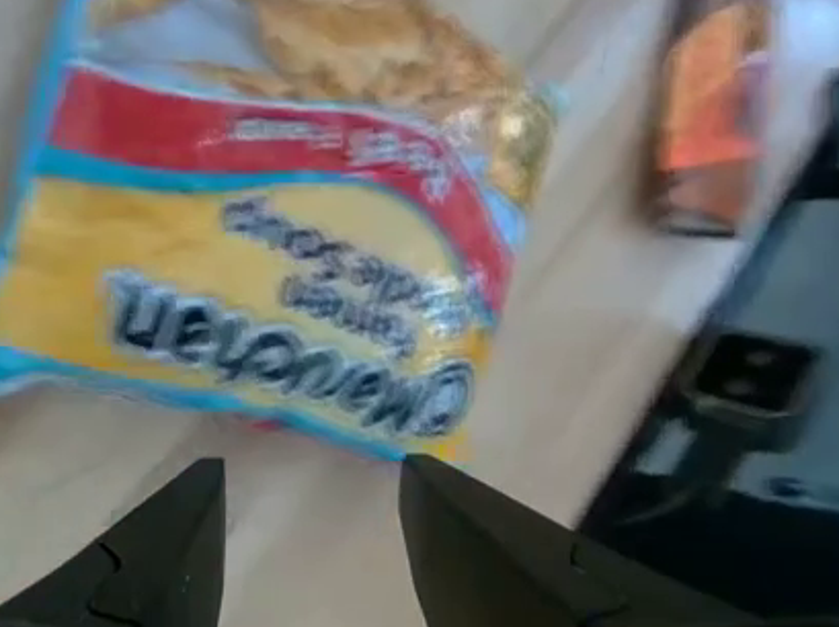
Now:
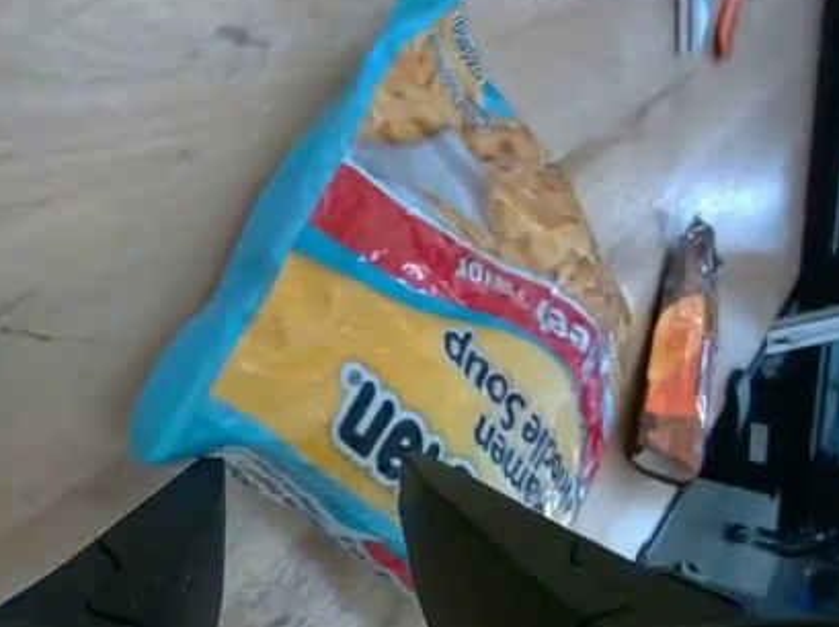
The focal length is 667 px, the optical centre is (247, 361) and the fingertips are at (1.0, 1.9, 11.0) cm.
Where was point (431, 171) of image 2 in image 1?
[187, 32]
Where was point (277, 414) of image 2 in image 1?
[50, 338]
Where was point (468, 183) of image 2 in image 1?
[237, 29]
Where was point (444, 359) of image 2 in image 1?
[226, 235]
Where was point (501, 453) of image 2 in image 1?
[323, 307]
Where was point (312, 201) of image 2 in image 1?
[48, 118]
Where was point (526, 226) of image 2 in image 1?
[315, 54]
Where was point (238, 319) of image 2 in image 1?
out of view
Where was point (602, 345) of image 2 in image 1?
[459, 150]
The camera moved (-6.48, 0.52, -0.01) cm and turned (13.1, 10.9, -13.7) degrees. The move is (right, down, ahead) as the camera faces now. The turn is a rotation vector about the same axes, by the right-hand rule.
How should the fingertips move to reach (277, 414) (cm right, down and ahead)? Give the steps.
Match in image 1: (50, 338)
Lens distortion: small
Corrected for the turn = (50, 338) rotated by (-13.1, -10.9, 13.7) degrees = (-107, 428)
Shift in x = -107 − 277 = -384 px
Pixels from centre = -107 − 247 = -354 px
Depth = (focal length × move right − pixels from centre × move ahead) / shift = (667 × (-6.48) − (-354) × (-0.01)) / (-384) = (-4322.16 − 3.54) / (-384) = -4325.7 / (-384) = 11.3 cm
Right of the camera = (x − centre x) × depth / focal length = (277 − 247) × 11.3 / 667 = 0.5 cm
Down from the camera = (y − centre y) × depth / focal length = (414 − 361) × 11.3 / 667 = 0.9 cm
Offset = (right, down, depth) − fingertips = (0.5, 0.9, 11.3) − (1.0, 1.9, 11.0) = (-0.5, -1.0, 0.3) cm
Between the fingers? maybe
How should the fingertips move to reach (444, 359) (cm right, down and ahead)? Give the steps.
Match in image 1: (226, 235)
Lens distortion: small
Corrected for the turn = (226, 235) rotated by (-13.1, -10.9, 13.7) degrees = (112, 370)
Shift in x = 112 − 444 = -332 px
Pixels from centre = 112 − 247 = -135 px
Depth = (focal length × move right − pixels from centre × move ahead) / shift = (667 × (-6.48) − (-135) × (-0.01)) / (-332) = (-4322.16 − 1.35) / (-332) = -4323.51 / (-332) = 13.0 cm
Right of the camera = (x − centre x) × depth / focal length = (444 − 247) × 13.0 / 667 = 3.8 cm
Down from the camera = (y − centre y) × depth / focal length = (359 − 361) × 13.0 / 667 = 0.0 cm
Offset = (right, down, depth) − fingertips = (3.8, 0.0, 13.0) − (1.0, 1.9, 11.0) = (2.8, -1.9, 2.0) cm
Between the fingers? no
